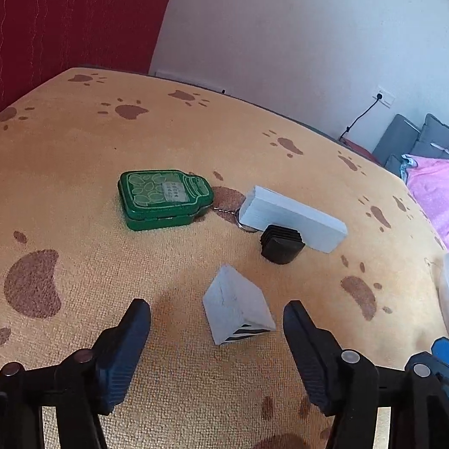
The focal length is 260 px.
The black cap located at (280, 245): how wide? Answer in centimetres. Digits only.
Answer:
3.0
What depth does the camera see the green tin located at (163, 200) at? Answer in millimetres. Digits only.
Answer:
168
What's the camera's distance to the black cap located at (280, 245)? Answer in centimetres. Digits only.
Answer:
17.9
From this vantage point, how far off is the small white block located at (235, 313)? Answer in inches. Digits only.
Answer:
4.4
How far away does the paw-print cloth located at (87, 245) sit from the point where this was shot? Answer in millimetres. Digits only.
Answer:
147
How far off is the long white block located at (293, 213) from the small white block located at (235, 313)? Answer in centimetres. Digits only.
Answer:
10.6
